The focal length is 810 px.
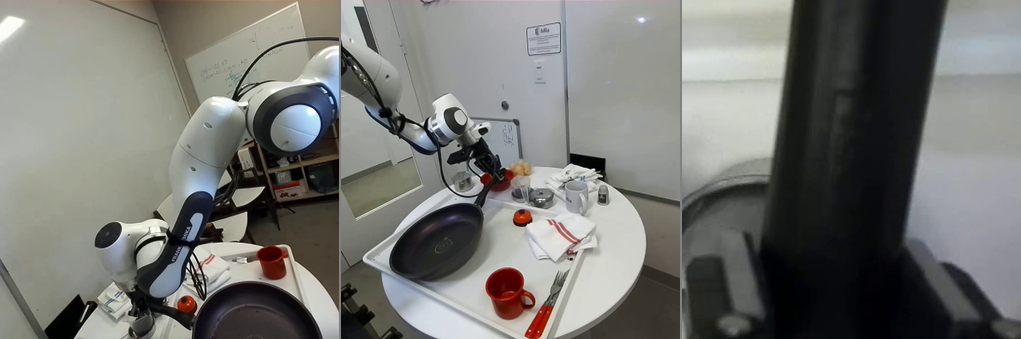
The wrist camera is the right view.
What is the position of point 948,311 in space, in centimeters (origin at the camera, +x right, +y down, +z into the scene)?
(1.6, 2.4, 14.5)

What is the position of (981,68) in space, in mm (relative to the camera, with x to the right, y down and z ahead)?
(41, -33, 283)

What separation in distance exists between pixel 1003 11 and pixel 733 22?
86mm

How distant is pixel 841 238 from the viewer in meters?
0.153

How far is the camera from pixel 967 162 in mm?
303

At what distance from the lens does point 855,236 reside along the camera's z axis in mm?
153

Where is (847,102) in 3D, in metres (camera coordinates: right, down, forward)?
(-0.001, -0.012, 0.146)

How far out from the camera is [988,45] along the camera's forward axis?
27.9 centimetres

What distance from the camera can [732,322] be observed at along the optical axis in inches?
4.99

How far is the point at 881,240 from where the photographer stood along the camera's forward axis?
0.156m

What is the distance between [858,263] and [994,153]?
154 mm

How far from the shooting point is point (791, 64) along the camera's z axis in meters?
0.151

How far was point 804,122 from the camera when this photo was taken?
150 millimetres

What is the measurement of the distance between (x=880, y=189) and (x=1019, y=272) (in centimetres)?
18.5

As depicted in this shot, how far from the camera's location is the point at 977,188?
308 mm
